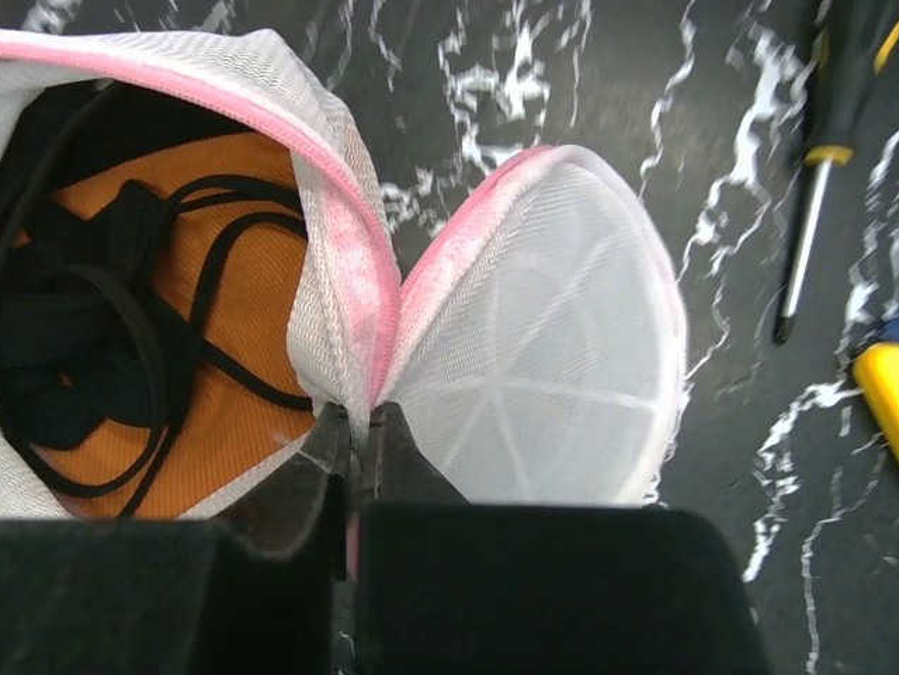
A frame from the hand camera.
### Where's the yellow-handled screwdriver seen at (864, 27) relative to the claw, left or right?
Hmm, right.

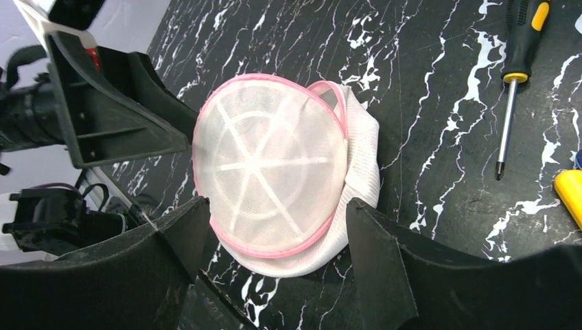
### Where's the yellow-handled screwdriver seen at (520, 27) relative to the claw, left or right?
Hmm, right.

